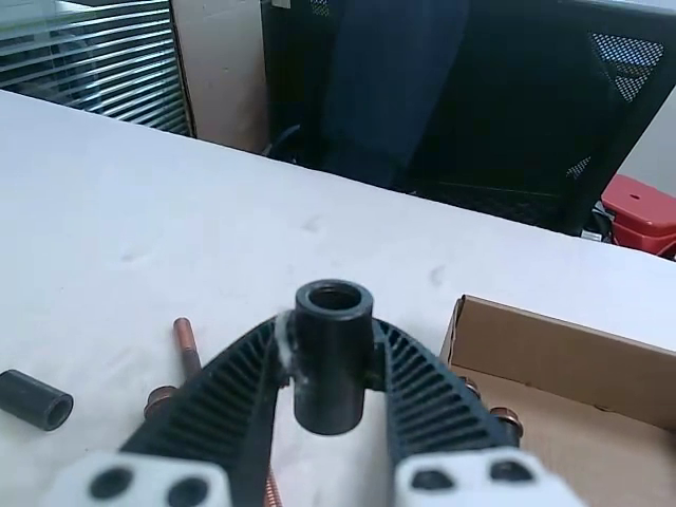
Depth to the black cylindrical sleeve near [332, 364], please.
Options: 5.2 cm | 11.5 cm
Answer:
11.5 cm
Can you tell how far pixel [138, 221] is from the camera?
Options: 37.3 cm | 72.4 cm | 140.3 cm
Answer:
37.3 cm
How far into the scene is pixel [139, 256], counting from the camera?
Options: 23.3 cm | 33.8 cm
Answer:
33.8 cm
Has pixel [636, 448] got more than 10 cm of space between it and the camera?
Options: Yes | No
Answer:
Yes
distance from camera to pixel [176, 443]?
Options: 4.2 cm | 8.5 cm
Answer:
8.5 cm
